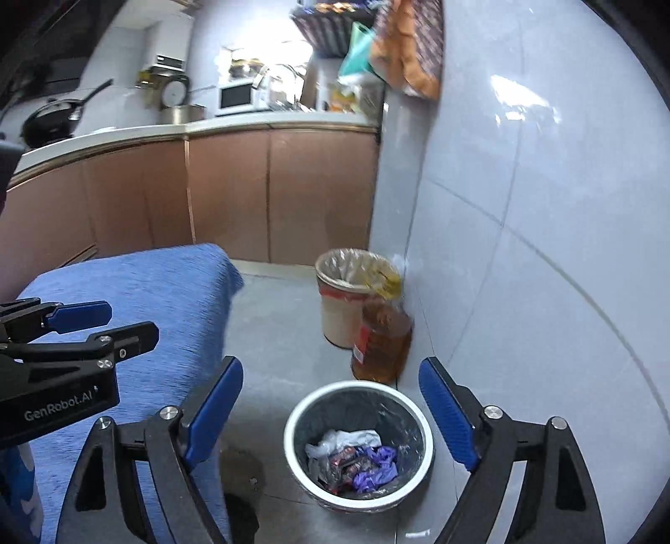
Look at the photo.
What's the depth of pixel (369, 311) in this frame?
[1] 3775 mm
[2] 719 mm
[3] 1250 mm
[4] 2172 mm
[2] 719 mm
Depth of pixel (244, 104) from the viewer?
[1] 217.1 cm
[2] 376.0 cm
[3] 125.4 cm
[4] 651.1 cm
[3] 125.4 cm
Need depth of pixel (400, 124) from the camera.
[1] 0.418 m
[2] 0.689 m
[2] 0.689 m
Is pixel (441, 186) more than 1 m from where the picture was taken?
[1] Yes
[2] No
[2] No
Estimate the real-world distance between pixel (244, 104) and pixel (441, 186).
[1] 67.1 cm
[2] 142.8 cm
[2] 142.8 cm
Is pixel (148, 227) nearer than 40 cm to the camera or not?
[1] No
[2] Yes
[1] No
